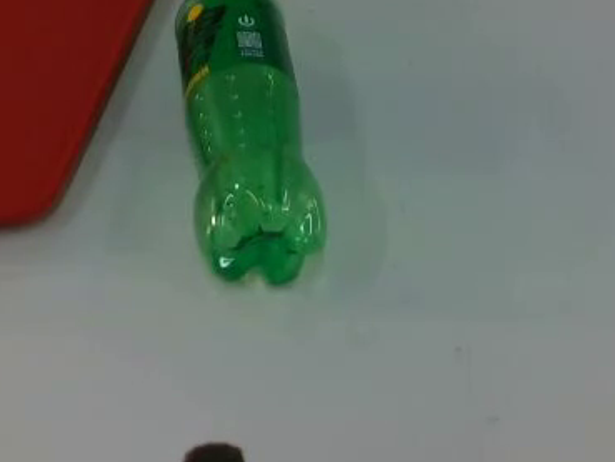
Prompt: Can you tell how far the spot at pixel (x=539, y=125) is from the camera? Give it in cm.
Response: 55.9

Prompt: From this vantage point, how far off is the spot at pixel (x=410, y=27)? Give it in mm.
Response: 614

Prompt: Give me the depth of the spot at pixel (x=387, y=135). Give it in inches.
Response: 21.8

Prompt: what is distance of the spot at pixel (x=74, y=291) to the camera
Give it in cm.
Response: 48.5

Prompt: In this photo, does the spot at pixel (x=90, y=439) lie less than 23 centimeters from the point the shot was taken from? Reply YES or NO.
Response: NO

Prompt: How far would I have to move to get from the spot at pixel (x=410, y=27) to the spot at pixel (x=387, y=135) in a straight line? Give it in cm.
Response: 9.4

